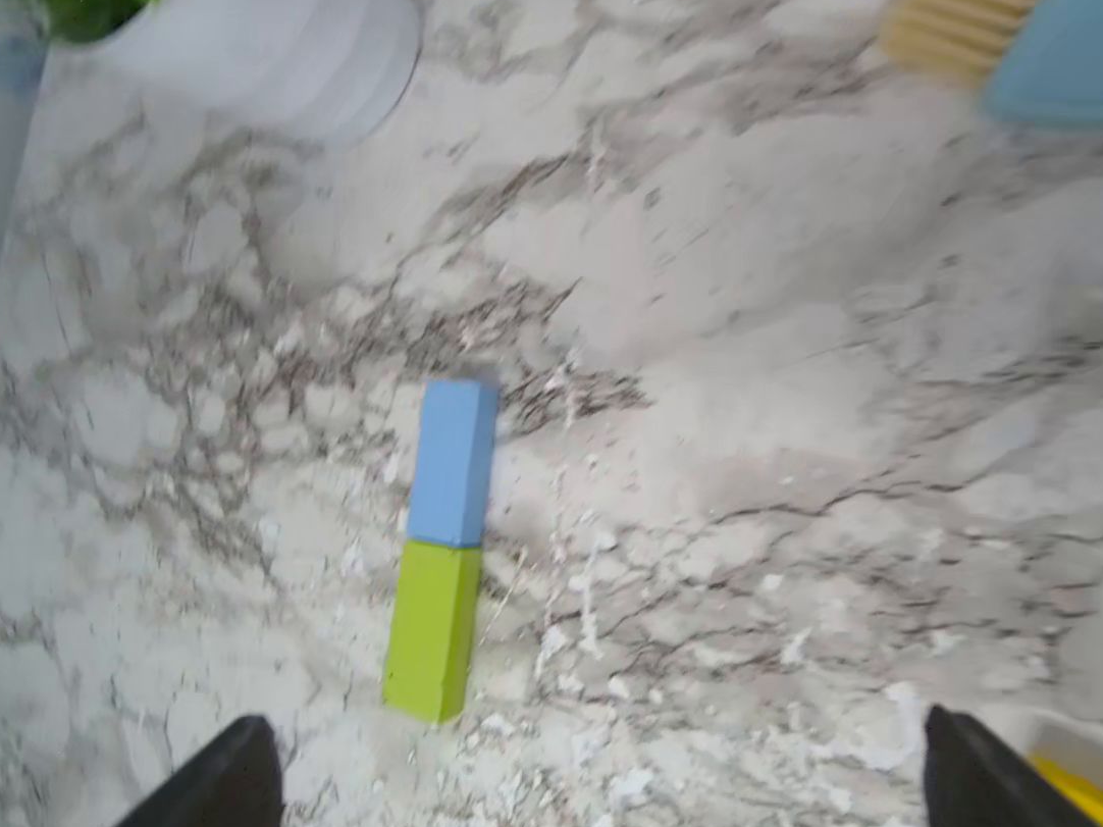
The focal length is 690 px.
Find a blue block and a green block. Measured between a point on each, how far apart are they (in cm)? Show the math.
Blue block: pixel (459, 406), depth: about 27.7 cm
Green block: pixel (431, 631), depth: about 26.4 cm
Gap in the image plane: about 8.1 cm
Depth gap = 27.7 - 26.4 = 1.3 cm
Straight-line distance = sqrt(gap in the image plane^2 + depth gap^2) = sqrt(8.1^2 + 1.3^2) = 8.2 cm
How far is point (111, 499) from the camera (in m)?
0.398
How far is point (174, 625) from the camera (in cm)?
35.6
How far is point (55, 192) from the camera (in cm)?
49.2
